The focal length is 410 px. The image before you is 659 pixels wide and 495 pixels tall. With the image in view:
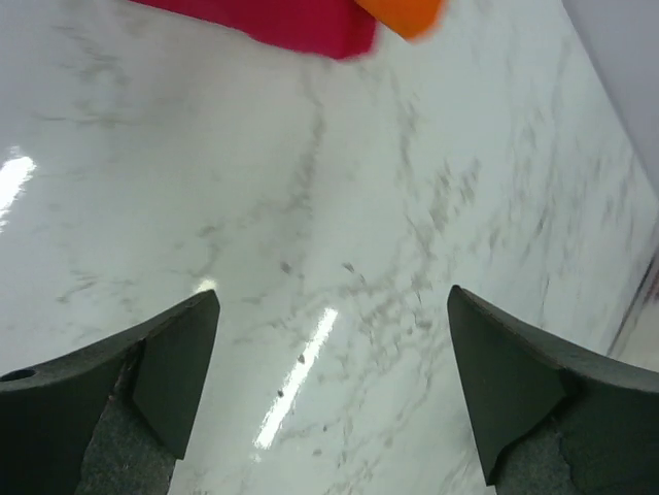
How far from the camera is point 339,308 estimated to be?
373mm

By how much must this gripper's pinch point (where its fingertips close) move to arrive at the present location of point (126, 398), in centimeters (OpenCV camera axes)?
(-4.3, 1.3, -6.5)

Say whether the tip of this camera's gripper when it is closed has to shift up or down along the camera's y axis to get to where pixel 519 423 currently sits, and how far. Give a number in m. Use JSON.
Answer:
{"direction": "down", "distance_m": 0.022}

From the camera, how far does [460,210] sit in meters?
0.438

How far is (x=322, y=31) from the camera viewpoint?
0.271 metres

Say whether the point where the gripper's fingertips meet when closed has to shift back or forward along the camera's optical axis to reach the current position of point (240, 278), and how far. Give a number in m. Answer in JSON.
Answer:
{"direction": "forward", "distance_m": 0.167}

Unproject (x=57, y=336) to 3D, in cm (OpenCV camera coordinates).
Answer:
(-17.9, 5.6, 25.6)

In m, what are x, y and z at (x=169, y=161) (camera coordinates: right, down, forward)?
(-0.113, -0.060, 0.275)

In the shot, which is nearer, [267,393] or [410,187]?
[267,393]

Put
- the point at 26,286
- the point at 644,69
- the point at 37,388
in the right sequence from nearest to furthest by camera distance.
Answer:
the point at 37,388
the point at 26,286
the point at 644,69

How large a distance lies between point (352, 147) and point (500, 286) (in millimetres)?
277

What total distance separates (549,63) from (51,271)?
21.37 inches

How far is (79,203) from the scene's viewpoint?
9.86 inches

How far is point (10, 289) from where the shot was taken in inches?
9.43

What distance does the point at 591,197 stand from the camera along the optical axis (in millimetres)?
582

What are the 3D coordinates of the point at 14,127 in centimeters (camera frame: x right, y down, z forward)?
(-18.3, -7.0, 22.8)

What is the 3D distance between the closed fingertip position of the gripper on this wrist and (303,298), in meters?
0.204

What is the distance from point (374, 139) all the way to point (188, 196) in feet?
0.556

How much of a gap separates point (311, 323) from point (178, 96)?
0.684 feet

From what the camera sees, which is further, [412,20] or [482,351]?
[412,20]

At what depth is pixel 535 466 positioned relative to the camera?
85 millimetres

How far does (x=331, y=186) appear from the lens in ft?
1.135

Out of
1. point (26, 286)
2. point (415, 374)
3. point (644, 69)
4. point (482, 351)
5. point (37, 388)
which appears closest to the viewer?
point (37, 388)

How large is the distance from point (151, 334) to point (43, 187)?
200 mm

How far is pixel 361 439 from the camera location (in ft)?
1.371

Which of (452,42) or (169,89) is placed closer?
(169,89)

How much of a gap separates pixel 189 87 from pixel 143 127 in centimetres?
4.2
